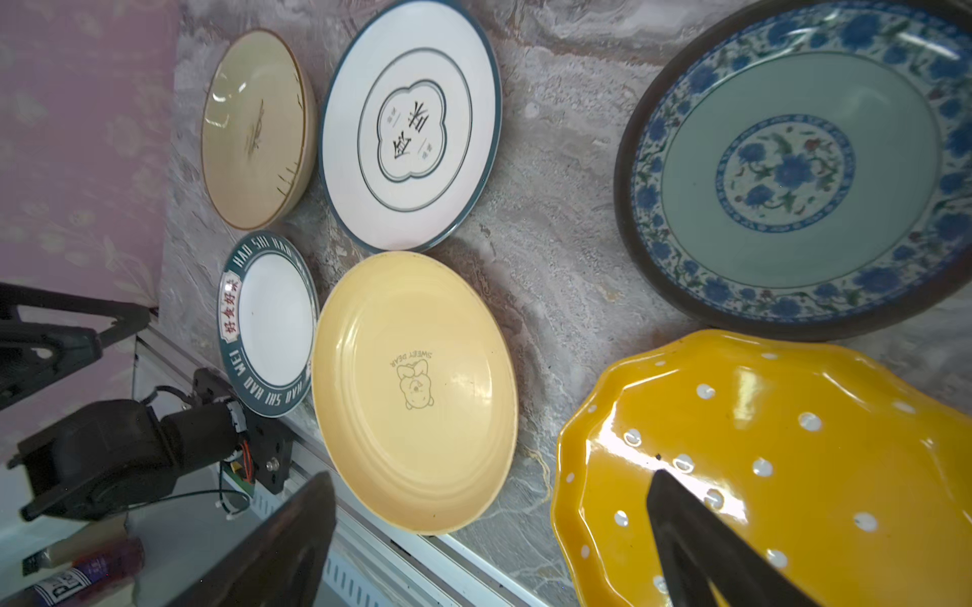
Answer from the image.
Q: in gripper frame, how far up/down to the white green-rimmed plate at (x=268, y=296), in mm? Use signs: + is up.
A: -81
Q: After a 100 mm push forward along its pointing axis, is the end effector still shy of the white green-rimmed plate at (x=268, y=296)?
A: Yes
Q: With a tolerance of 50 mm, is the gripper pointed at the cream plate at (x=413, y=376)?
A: No
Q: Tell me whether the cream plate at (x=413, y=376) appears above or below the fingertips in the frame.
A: Above
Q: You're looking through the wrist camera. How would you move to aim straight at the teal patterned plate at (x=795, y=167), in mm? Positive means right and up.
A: +154, +65
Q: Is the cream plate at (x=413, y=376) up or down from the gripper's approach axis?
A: down
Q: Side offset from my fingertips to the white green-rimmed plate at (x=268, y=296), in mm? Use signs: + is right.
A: -238
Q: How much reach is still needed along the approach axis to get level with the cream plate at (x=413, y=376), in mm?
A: 166
